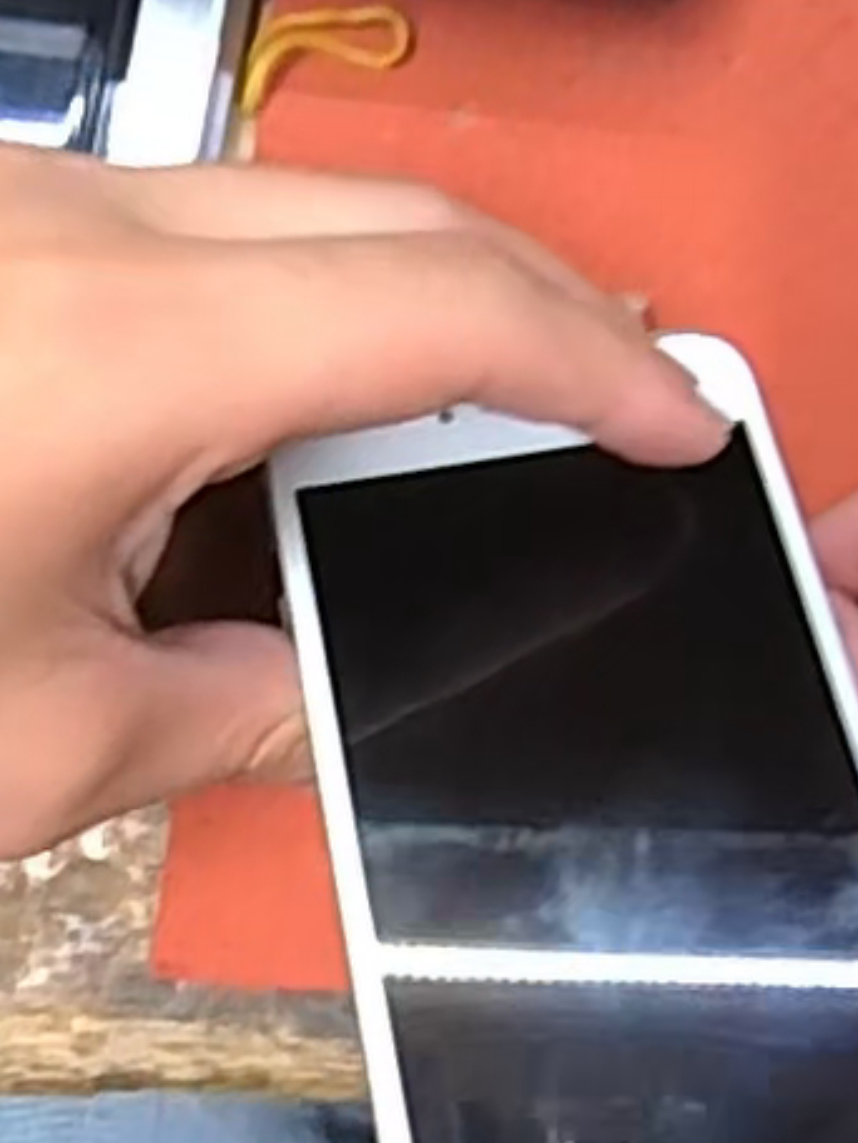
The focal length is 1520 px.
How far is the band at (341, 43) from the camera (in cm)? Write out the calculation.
Endpoints: (239, 89), (413, 29)
True size: about 2.9 cm
Size in the image = sqrt((413 - 239)^2 + (89 - 29)^2) = 184 px
Depth = focal length * true size / size in the image = 1520 * 2.9 / 184 = 24.0 cm
